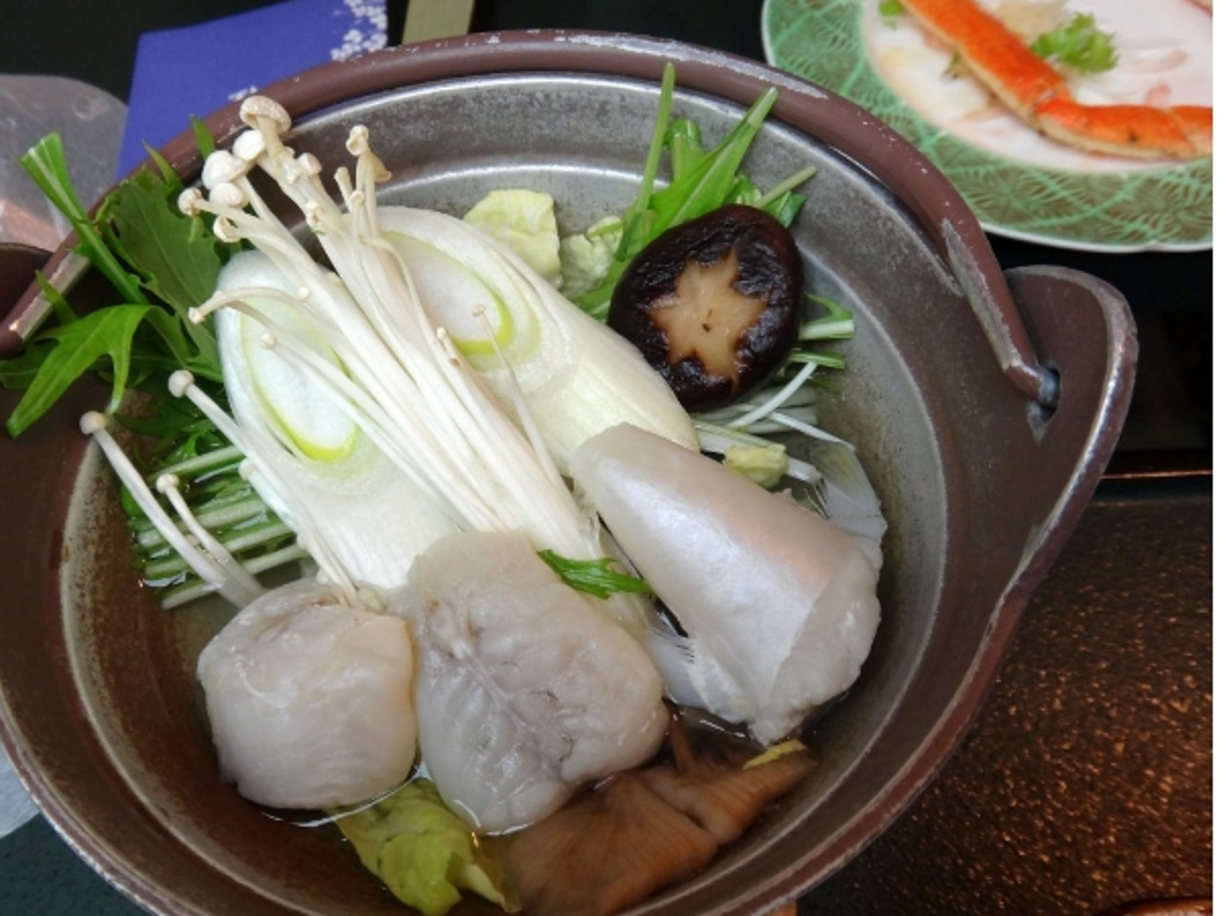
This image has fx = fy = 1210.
* **d(the white fish chunk near x=737, y=581, the green patterned plate near x=975, y=169):** 15 cm.
* **the white fish chunk near x=737, y=581 overall length:** 5 cm.
* **depth to the green patterned plate:** 27 cm.
* **dist the shiitake mushroom cap near x=713, y=304 to the crab meat near x=1038, y=76:** 14 cm.
* **width (the white fish chunk near x=737, y=581):** 3 cm.
